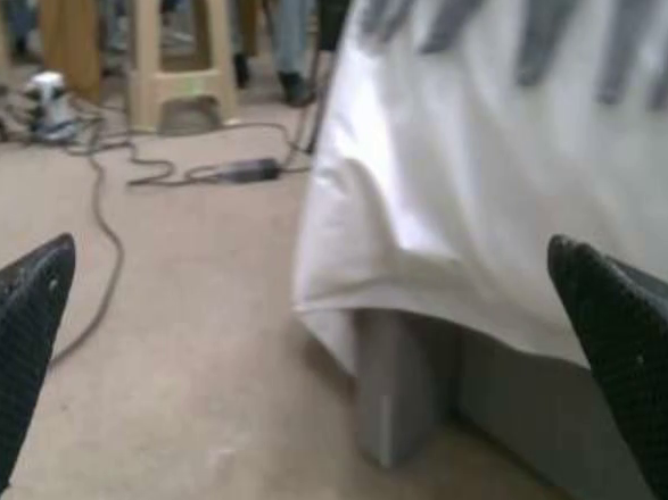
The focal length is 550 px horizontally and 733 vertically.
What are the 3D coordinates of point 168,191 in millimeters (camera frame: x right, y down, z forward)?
(-402, -107, 1316)

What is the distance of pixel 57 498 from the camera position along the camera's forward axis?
1.945 feet

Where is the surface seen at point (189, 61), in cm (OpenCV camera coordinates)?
(-48.3, -47.2, 180.8)

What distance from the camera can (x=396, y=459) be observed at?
0.666 meters

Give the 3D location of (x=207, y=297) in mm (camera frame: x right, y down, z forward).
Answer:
(-220, 62, 950)

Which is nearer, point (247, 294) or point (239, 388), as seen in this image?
point (239, 388)

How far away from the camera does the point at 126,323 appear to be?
2.848ft

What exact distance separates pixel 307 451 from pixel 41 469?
31.7 centimetres

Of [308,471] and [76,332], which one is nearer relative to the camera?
[308,471]

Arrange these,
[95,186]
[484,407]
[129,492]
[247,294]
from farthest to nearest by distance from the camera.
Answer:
[95,186]
[247,294]
[484,407]
[129,492]

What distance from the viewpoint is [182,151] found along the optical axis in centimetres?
156.1

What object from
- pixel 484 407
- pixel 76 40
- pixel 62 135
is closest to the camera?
pixel 484 407

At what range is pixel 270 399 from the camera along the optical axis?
29.53 inches

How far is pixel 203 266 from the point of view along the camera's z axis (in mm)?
1039

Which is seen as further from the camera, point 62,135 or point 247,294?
point 62,135

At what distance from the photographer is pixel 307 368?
808mm

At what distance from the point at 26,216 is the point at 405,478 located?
930 mm

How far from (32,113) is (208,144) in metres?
0.512

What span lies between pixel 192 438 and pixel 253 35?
2.262m

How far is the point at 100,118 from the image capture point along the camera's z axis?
1.733 m

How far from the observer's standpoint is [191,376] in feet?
2.548

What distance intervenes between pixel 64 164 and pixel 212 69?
0.540 meters

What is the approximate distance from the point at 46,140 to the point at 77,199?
0.395 m
